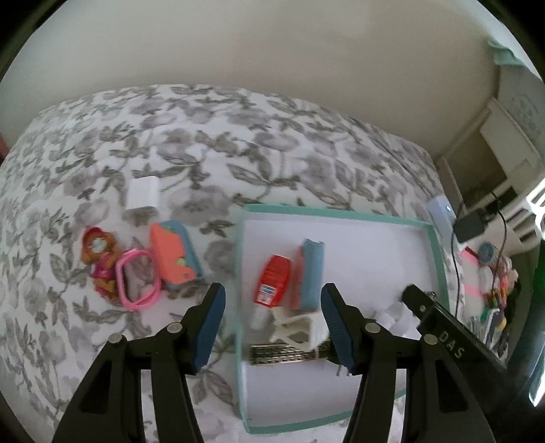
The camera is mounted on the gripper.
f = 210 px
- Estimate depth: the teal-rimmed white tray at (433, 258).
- It's 10.0 inches away.
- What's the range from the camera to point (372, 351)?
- Approximately 2.4 inches.
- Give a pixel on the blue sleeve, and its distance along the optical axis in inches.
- The camera can't see the blue sleeve from here.
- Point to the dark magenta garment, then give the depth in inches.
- I can't see the dark magenta garment here.
